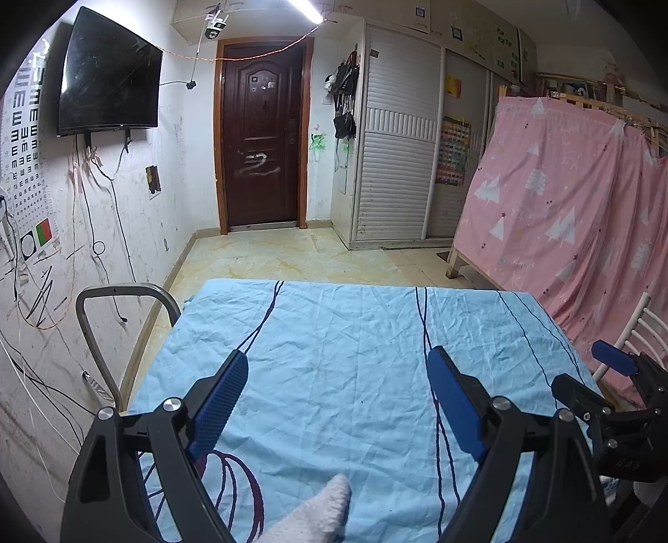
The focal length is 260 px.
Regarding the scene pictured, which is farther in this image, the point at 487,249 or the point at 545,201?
the point at 487,249

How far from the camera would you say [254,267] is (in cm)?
195.9

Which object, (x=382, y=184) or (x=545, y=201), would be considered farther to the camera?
(x=382, y=184)

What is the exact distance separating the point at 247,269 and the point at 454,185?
82.24 inches

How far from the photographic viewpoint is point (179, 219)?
194.9 cm

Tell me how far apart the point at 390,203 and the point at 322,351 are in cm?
208.5

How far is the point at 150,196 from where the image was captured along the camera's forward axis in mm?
1333

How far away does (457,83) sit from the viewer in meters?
1.645

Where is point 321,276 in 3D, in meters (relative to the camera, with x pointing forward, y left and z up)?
(1.898, 0.107, 0.052)

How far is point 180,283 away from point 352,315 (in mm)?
1814

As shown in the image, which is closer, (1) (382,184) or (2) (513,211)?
(2) (513,211)

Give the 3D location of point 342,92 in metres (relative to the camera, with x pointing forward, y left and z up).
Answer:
(1.613, -0.050, 1.510)

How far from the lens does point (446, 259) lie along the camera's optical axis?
2.279 meters

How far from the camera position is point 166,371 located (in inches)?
8.65

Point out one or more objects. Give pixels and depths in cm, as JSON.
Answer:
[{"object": "light blue cloth", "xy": [355, 334], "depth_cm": 30.0}]

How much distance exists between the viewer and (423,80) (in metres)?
1.562

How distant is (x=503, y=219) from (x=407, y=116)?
1140mm

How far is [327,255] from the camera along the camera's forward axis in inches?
86.95
